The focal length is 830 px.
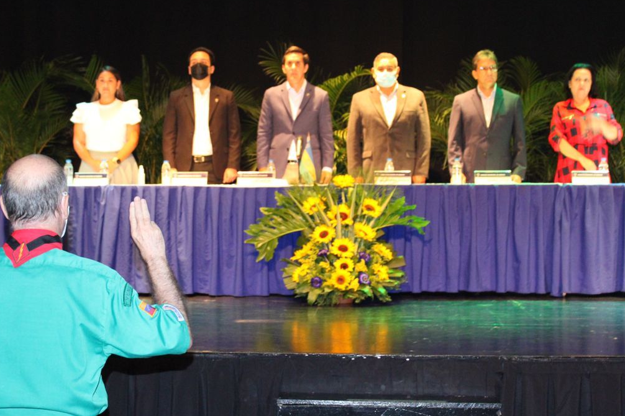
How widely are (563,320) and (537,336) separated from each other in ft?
1.66

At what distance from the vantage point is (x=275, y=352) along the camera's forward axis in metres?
2.96

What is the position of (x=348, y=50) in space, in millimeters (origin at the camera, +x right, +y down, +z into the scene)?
(324, -1412, 7522)

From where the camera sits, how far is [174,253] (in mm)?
4686

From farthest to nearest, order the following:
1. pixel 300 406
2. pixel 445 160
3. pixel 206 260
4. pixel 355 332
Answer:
pixel 445 160 → pixel 206 260 → pixel 355 332 → pixel 300 406

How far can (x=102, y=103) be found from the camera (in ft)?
17.5

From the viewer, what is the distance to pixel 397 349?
305 centimetres

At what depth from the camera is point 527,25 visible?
7.60 meters

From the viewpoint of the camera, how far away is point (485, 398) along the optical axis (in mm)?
2828

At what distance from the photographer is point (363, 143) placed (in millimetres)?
5550

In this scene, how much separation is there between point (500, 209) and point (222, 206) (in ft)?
5.05

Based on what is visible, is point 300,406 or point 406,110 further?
point 406,110

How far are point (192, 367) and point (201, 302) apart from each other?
1569 millimetres

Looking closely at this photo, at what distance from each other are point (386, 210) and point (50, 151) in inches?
163

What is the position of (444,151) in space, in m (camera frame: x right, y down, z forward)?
(1.11, -0.48, 7.11)

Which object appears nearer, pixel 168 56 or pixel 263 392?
pixel 263 392

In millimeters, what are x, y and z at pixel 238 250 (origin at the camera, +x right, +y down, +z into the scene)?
(-413, 240, 4666)

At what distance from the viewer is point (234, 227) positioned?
183 inches

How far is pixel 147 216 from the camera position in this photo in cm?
184

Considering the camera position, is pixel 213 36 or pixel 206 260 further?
pixel 213 36

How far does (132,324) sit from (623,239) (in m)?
3.59

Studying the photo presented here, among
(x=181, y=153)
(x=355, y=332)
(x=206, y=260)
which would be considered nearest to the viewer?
(x=355, y=332)

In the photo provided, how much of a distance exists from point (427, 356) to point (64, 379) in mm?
1556
